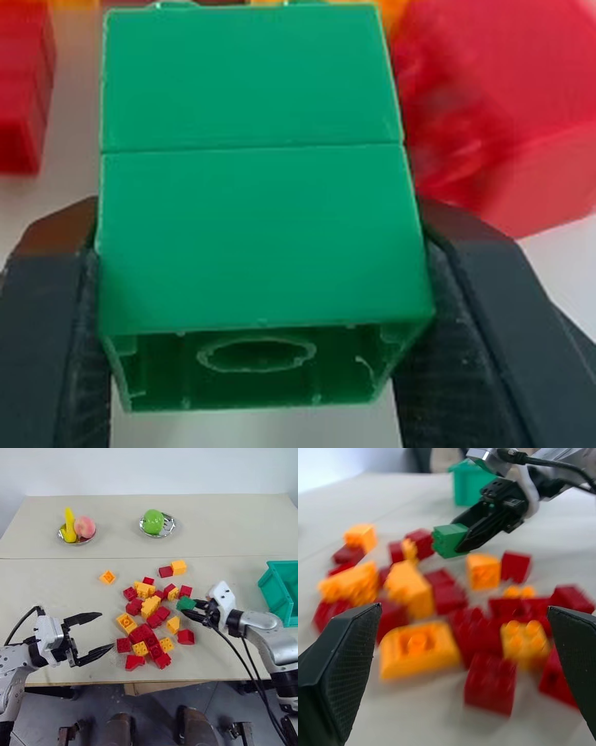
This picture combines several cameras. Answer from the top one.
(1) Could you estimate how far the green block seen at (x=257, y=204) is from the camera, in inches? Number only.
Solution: 3.2
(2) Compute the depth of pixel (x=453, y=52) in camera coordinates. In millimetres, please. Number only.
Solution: 122
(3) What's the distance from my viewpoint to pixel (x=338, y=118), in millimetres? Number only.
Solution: 87
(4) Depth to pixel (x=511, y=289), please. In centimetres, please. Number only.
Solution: 7.4
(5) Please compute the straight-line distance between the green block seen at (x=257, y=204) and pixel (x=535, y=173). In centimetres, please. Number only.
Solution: 5.5
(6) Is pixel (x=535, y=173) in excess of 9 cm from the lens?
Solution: yes
